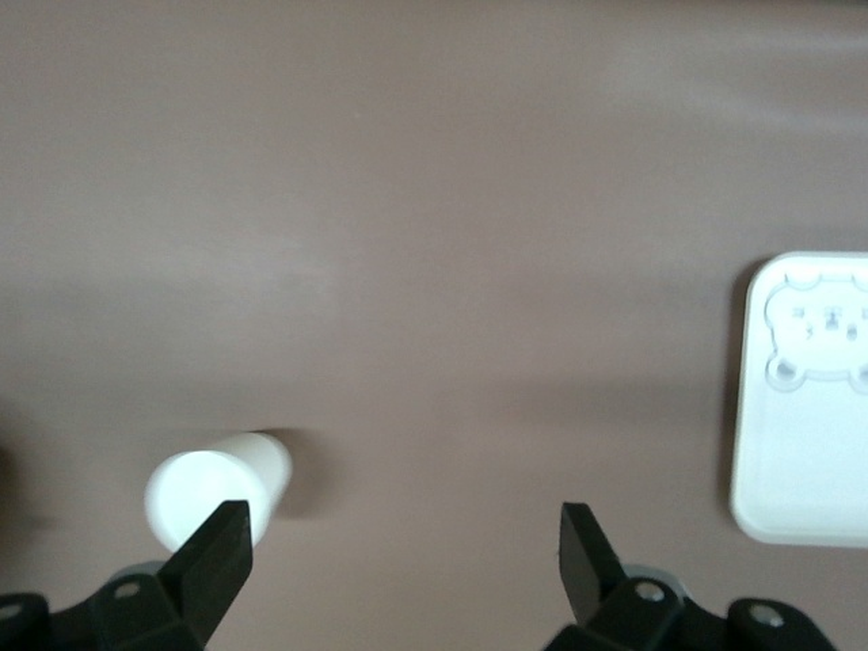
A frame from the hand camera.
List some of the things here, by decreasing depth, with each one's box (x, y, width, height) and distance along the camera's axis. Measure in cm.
1. white plastic tray: [731, 252, 137, 295]; 41.1 cm
2. white cylinder: [145, 433, 147, 119]; 35.3 cm

